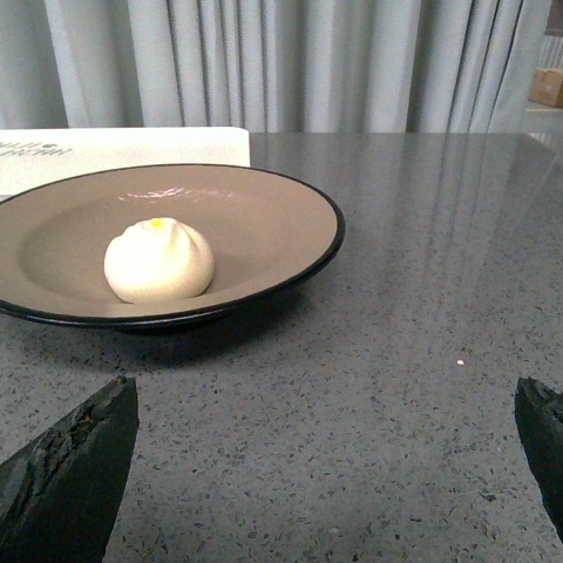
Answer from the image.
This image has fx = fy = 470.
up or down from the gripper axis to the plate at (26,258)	down
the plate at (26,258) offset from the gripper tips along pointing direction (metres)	0.174
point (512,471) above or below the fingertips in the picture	below
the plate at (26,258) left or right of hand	left
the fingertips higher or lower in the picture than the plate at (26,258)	lower
